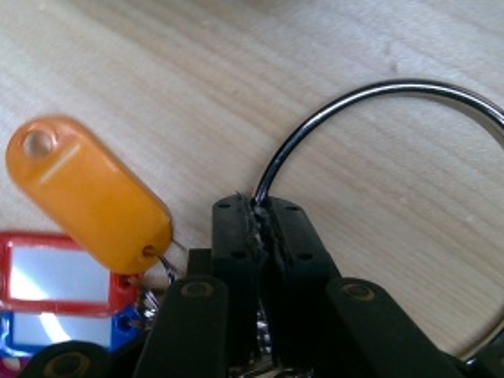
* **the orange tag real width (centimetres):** 2.3
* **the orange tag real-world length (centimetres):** 4.9
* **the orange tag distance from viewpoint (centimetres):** 9.9
